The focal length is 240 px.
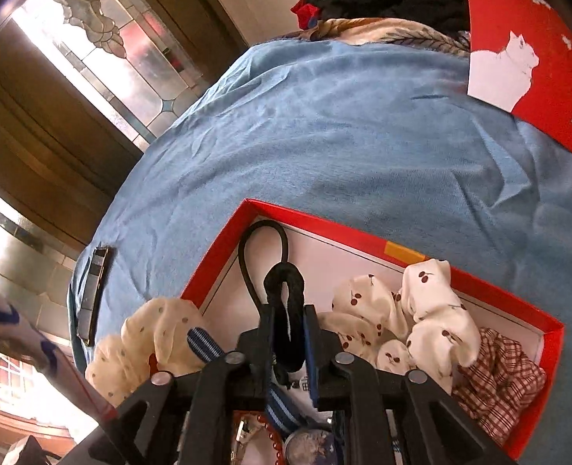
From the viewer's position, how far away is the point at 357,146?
0.709 ft

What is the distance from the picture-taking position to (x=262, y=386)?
6.5cm

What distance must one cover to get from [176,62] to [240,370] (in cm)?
91.9

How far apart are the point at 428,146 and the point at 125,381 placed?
0.32m

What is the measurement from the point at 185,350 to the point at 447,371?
0.487ft

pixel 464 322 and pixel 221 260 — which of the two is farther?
pixel 221 260

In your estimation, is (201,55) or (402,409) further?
(201,55)

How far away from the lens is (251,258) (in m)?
0.19

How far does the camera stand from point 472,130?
0.18 metres

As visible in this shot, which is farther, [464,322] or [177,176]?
[177,176]

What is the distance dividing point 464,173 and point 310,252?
147 mm

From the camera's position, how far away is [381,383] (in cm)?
6.3

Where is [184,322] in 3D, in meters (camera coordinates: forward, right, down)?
(0.141, -0.068, 0.059)

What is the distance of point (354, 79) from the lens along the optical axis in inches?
10.88

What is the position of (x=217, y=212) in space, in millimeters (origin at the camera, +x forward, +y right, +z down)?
(238, -70, -21)

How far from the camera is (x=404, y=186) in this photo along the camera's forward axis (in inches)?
6.66

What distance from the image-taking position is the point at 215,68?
724 millimetres

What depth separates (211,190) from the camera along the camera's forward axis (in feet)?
0.85

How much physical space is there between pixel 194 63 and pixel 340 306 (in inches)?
36.16

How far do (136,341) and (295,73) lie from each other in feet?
1.32

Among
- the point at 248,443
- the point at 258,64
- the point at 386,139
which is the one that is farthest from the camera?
the point at 258,64

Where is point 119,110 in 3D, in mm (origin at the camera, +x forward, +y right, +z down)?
(556, -528, -400)

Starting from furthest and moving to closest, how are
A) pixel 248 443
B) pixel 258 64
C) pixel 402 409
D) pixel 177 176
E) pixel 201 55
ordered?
pixel 201 55
pixel 258 64
pixel 177 176
pixel 248 443
pixel 402 409
